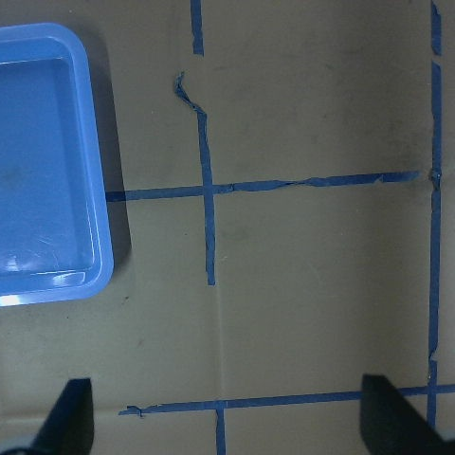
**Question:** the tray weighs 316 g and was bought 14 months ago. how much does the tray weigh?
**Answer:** 316 g

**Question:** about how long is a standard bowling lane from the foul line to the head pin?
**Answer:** it's 60 feet, or about 18.3 metres.

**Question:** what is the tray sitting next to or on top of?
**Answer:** it's on the flat surface, at the left end of a strip of tape.

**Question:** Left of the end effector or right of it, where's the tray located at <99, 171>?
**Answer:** Left

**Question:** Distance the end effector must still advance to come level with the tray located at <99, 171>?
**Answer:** Approx. 11 inches

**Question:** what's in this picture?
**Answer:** a blue plastic tray sits at the left of a brownish-grey surface marked with lines of blue tape, with dark gripper fingers at the bottom edge.

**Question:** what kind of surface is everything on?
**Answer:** a flat, dull brownish-grey surface

